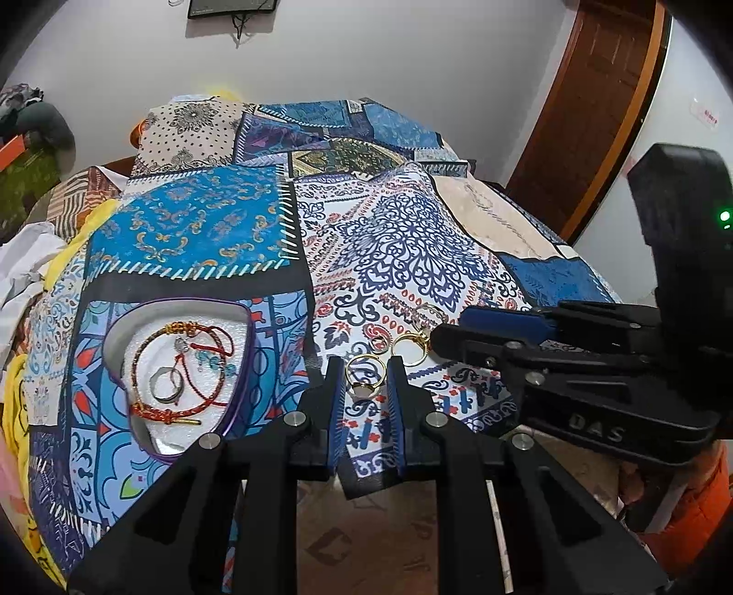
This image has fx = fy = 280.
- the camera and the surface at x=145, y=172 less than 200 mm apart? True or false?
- False
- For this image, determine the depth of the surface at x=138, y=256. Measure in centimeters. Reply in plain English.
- The distance from the camera to the surface at x=138, y=256 is 18.0 cm.
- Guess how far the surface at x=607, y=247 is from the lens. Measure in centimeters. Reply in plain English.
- The surface at x=607, y=247 is at a depth of 85.9 cm.
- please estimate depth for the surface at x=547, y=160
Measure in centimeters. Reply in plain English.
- The distance from the camera to the surface at x=547, y=160 is 151.0 cm.
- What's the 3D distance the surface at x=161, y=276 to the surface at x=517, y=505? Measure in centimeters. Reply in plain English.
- The surface at x=161, y=276 and the surface at x=517, y=505 sit about 25.5 cm from each other.
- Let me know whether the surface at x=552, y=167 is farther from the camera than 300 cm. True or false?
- False
